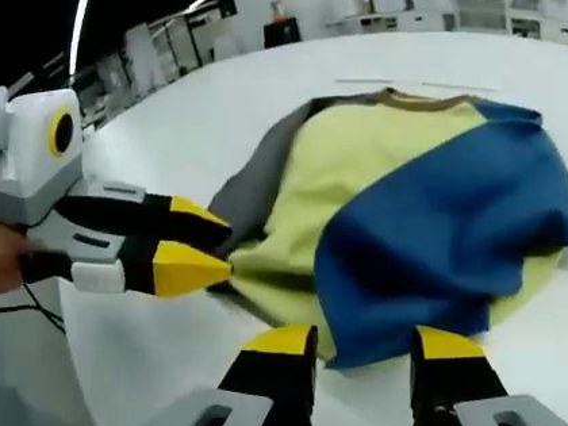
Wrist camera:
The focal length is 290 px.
What's the range from the camera to the garment at (423,199)?
[a] 13.1cm
[b] 7.6cm
Answer: a
From the spot at (486,253), how far is the spot at (490,340)?
[a] 4.6cm
[b] 2.5cm
Answer: a
If I'm looking through this camera, how far away is the spot at (486,253)?
[a] 12.0cm
[b] 7.2cm
Answer: a
